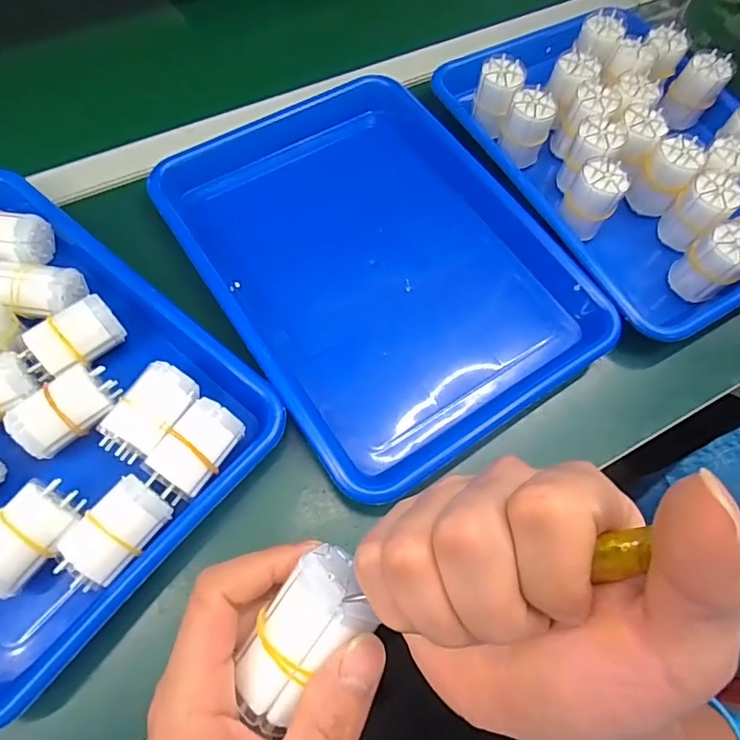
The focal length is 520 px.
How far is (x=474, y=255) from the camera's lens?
42.8 centimetres

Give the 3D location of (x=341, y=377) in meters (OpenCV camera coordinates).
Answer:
(-0.022, 0.005, 0.388)

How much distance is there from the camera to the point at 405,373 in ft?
1.301

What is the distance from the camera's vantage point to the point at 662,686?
138mm

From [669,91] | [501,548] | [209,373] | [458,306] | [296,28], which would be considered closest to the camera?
[501,548]

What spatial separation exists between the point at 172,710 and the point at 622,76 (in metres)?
0.544

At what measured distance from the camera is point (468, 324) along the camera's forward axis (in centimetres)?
41.1

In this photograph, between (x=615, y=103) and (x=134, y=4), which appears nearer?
(x=615, y=103)

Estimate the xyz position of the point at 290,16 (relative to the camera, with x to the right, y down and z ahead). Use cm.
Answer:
(-11.4, -50.5, 74.3)

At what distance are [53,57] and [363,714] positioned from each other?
82.6 centimetres

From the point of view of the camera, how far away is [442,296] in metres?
0.420

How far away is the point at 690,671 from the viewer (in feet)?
0.447

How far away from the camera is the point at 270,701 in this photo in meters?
0.189

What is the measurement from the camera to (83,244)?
1.299ft

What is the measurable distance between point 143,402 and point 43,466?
0.079m

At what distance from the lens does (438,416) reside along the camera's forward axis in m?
0.380

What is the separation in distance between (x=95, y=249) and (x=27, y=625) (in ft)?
0.848

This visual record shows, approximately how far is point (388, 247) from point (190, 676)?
0.338 metres

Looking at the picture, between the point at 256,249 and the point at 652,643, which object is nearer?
the point at 652,643

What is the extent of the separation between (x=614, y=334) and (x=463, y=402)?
0.401 ft

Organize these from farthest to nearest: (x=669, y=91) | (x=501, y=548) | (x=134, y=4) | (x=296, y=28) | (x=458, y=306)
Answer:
(x=296, y=28), (x=134, y=4), (x=669, y=91), (x=458, y=306), (x=501, y=548)

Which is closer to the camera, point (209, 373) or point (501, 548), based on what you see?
point (501, 548)

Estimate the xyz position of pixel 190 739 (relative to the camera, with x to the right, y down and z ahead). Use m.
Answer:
(-0.060, 0.123, 0.173)
